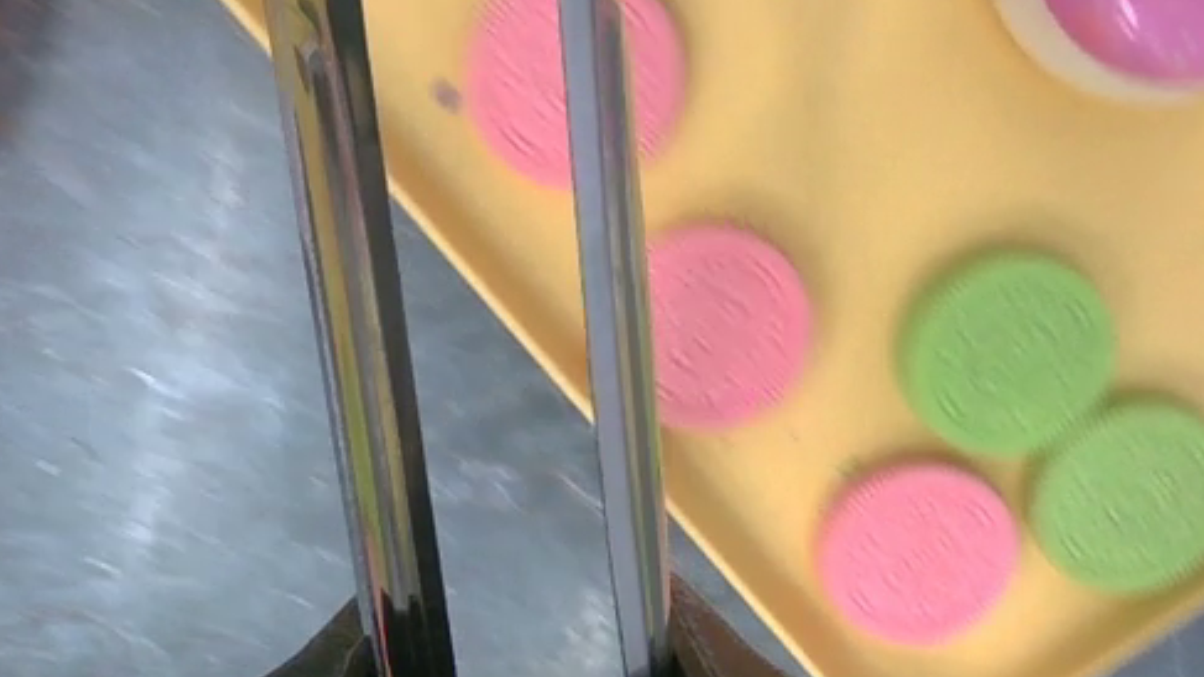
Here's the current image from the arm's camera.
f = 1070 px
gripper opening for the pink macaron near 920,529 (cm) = 4.5
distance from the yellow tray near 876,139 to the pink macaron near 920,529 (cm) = 8.6
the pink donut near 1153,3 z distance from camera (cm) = 18.5
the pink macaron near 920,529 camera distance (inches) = 9.4
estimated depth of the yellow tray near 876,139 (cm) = 22.2
